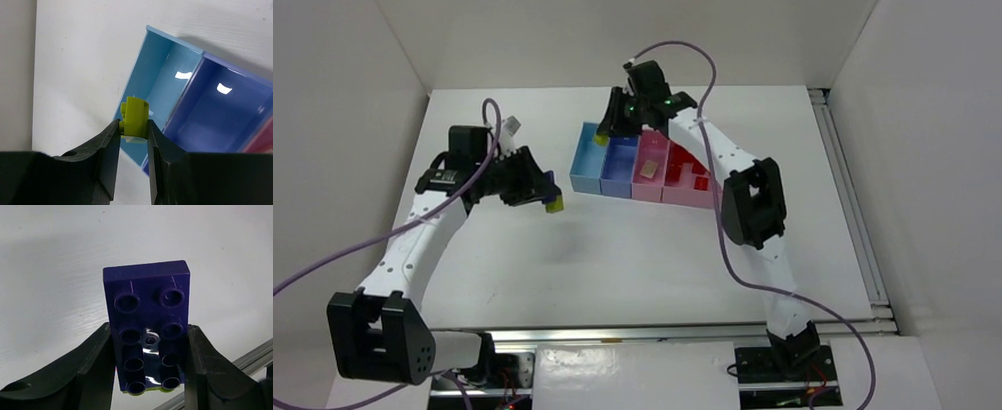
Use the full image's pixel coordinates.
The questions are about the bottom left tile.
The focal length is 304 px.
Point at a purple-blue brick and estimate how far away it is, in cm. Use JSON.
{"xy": [146, 318], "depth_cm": 11.8}
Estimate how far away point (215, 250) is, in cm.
42.7
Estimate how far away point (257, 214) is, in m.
0.47
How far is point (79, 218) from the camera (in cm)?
29.7
